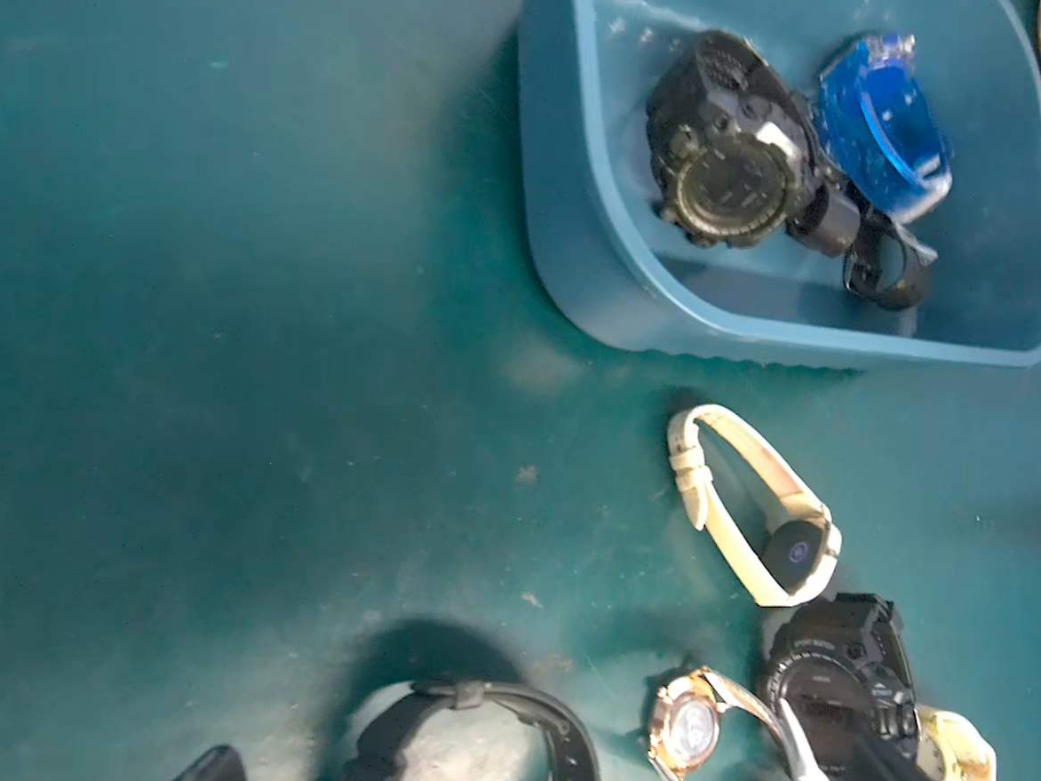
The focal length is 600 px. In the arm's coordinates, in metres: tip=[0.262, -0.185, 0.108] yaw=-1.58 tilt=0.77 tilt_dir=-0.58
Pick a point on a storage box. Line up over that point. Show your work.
Storage box: at (557, 205)
Going straight down, the gripper lands at: (396, 622)
Gap right in the picture ≈ 0.033 m
Gap up in the picture ≈ 0.114 m
Picture right, in the arm's axes = (cos(yaw), sin(yaw)) = (cos(-1.58), sin(-1.58)) = (-0.009, -1.000)
Picture up, in the arm's axes = (-sin(yaw), cos(yaw)) = (1.000, -0.009)
Move = gap right * picture right + gap up * picture up = 0.033 * (-0.009, -1.000) + 0.114 * (1.000, -0.009) = (0.114, -0.034) m
Goal = tip + move = (0.262, -0.185) + (0.114, -0.034) = (0.376, -0.219) m
Distance to move = sqrt(0.114^2 + (-0.034)^2) = 0.119 m
Lined up to begin with (within 0.02 m)? 0.119 >= 0.02, so no
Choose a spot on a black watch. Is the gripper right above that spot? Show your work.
Black watch: at (470, 695)
Going straight down, the gripper lands at: (396, 622)
Gap right in the picture ≈ 0.015 m
Gap up in the picture ≈ -0.016 m
Picture right, in the arm's axes = (cos(yaw), sin(yaw)) = (cos(-1.58), sin(-1.58)) = (-0.009, -1.000)
Picture up, in the arm's axes = (-sin(yaw), cos(yaw)) = (1.000, -0.009)
Move = gap right * picture right + gap up * picture up = 0.015 * (-0.009, -1.000) + (-0.016) * (1.000, -0.009) = (-0.016, -0.015) m
Goal = tip + move = (0.262, -0.185) + (-0.016, -0.015) = (0.246, -0.200) m
Distance to move = sqrt((-0.016)^2 + (-0.015)^2) = 0.022 m
Lined up (within 0.02 m)? 0.022 >= 0.02, so no
